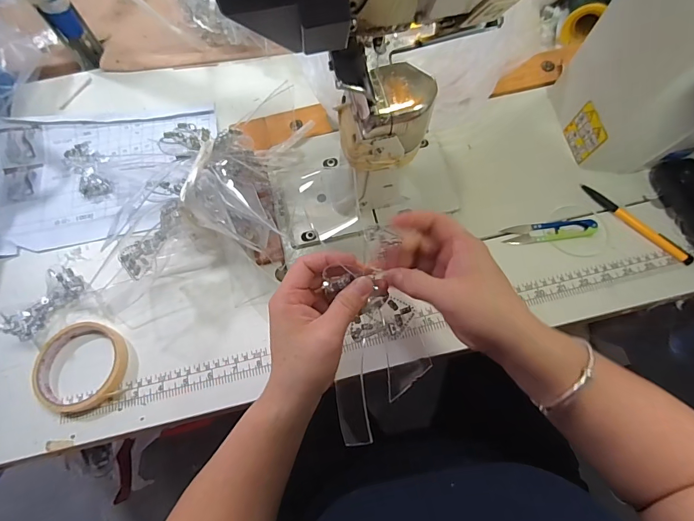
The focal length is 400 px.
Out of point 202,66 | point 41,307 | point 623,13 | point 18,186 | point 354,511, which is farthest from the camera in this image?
point 202,66

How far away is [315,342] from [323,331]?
0.010 meters

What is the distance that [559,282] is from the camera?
43.5cm

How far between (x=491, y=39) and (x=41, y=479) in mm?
1282

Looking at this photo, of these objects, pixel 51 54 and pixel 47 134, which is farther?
pixel 51 54

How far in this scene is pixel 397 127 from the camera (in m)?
0.314

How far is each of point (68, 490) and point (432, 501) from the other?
1072 millimetres

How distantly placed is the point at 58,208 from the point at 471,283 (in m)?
0.504

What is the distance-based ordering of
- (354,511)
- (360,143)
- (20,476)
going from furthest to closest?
1. (20,476)
2. (360,143)
3. (354,511)

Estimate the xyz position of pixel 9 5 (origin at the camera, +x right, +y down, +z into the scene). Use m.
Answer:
(-0.495, -0.373, 0.584)

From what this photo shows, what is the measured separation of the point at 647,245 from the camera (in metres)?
0.444

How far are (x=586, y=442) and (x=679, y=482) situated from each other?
57 mm

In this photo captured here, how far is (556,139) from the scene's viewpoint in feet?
1.589

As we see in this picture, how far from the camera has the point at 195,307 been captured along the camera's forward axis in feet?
1.447

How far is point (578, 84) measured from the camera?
445 millimetres

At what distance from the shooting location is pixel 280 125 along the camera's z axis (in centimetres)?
50.3

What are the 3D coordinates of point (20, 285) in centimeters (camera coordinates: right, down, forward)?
(-37.3, 2.8, 45.6)

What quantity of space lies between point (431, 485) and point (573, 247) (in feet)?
1.018

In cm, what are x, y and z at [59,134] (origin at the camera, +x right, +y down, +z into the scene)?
(-38.7, -17.0, 53.7)

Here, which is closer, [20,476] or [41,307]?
[41,307]

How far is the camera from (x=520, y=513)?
255mm

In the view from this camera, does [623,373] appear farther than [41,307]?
No

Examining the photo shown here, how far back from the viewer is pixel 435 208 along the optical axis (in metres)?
0.469
